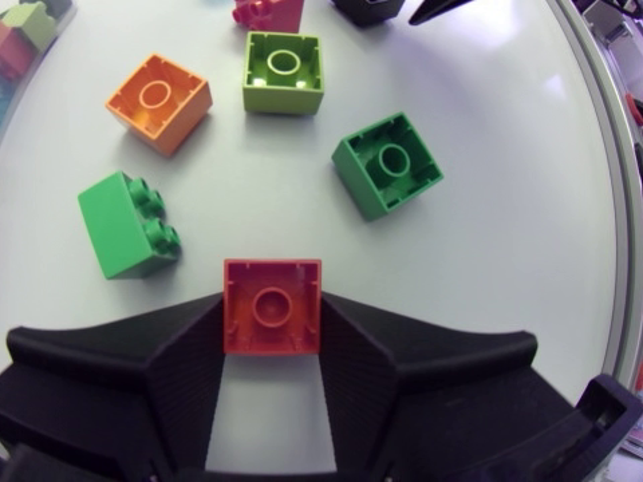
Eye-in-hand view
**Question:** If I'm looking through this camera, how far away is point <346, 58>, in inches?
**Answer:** 5.4 in

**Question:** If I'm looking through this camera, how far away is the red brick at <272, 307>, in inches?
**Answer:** 3.9 in

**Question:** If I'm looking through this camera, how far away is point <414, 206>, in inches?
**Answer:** 5.3 in

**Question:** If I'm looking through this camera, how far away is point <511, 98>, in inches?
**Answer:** 6.4 in

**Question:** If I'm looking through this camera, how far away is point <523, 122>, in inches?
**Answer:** 6.3 in

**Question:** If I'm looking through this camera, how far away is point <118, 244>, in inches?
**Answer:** 3.1 in

